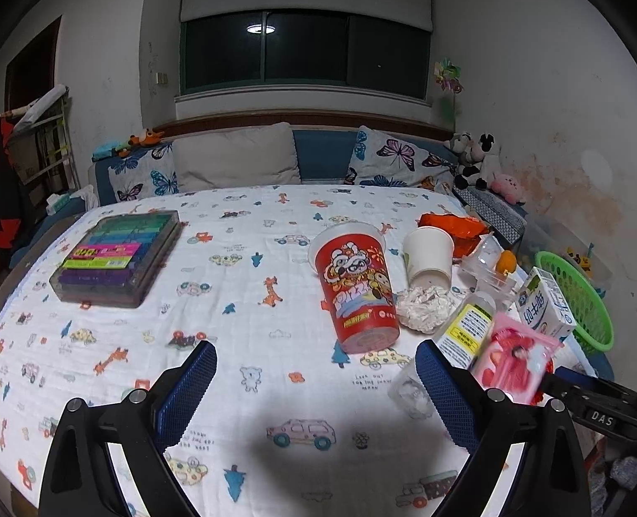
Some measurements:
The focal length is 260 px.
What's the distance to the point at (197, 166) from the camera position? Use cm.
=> 103.9 cm
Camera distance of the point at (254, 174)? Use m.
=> 1.099 m
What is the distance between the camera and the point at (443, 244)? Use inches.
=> 12.2 in
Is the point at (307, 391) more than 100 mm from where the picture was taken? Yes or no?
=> yes
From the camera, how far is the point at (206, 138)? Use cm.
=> 103.0 cm
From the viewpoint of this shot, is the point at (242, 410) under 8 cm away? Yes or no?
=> no
